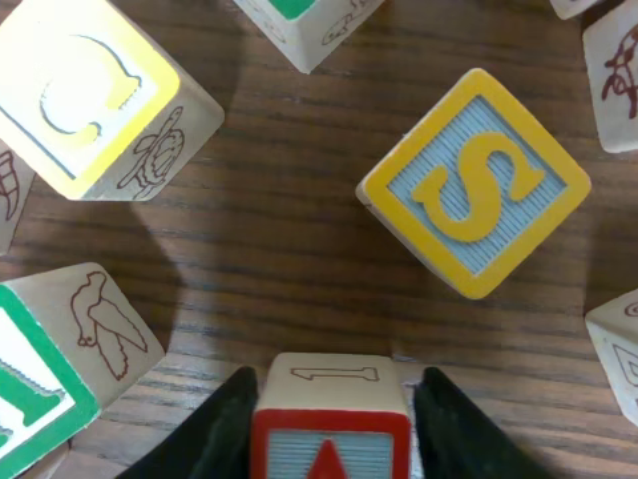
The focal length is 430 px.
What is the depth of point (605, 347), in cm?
10.1
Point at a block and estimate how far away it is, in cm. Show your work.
Pixel: (101, 112)
Opposite edges: (27, 163), (148, 36)
Size in the image = sqrt((148 - 27)**2 + (163 - 36)**2) = 175 px
Actual size ~ 3.1 cm
Depth = focal length * actual size / size in the image = 430 * 3.1 / 175 = 7.6 cm
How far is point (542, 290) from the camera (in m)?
0.11
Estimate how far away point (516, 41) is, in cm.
10.1
